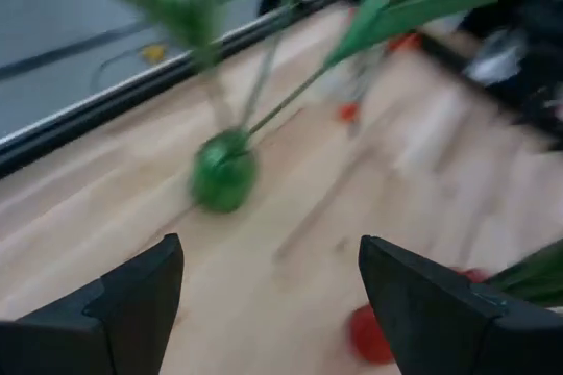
Operator: The green vase on the left side of the tool? Reply YES or NO.
Robot: YES.
Operator: With 4.2 in more along my pointing direction, would I still be short of the green vase? Reply YES or NO.
Robot: YES.
